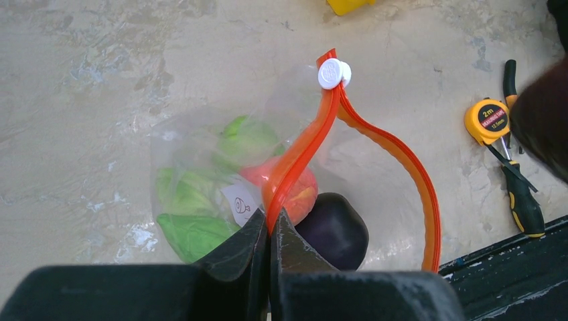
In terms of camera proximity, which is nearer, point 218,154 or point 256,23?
point 218,154

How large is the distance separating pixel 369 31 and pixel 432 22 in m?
0.106

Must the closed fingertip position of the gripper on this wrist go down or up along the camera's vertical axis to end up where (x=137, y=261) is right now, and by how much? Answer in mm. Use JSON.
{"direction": "down", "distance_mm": 88}

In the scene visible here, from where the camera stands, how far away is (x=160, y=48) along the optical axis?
1.203 ft

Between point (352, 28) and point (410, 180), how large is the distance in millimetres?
231

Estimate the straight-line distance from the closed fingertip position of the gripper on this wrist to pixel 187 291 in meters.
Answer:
0.116

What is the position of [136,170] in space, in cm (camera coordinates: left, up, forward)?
(17.8, -1.1, 33.9)

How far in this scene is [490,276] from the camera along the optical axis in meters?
0.377

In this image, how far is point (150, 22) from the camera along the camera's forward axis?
1.215 feet

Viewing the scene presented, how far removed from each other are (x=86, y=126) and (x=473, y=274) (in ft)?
1.704

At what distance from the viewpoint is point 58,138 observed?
0.332 meters

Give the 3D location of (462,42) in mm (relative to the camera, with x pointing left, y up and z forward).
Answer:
(-267, 182, 437)

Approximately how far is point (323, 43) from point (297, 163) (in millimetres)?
332

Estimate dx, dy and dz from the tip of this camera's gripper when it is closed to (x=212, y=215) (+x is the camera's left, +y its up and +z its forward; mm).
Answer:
(55, -19, 90)

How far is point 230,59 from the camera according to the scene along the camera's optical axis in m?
0.378

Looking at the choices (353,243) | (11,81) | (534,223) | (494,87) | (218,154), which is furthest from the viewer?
(494,87)

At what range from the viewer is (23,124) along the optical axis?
12.94 inches

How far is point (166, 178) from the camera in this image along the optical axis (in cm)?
33.2

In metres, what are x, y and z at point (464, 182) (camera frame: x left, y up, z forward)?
(-0.246, -0.029, 0.399)

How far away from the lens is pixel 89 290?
31 mm

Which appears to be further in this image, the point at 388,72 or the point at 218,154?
the point at 388,72

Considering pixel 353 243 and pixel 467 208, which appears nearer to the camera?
pixel 353 243

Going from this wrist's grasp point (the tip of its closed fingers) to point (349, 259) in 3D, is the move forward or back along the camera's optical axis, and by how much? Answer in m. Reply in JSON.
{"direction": "forward", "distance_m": 0.094}

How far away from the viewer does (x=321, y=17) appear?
40.8 cm

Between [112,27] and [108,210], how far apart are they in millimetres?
229

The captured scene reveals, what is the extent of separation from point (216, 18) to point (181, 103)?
127 mm

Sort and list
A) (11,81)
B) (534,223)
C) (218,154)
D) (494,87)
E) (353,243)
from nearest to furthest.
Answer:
1. (353,243)
2. (218,154)
3. (11,81)
4. (534,223)
5. (494,87)
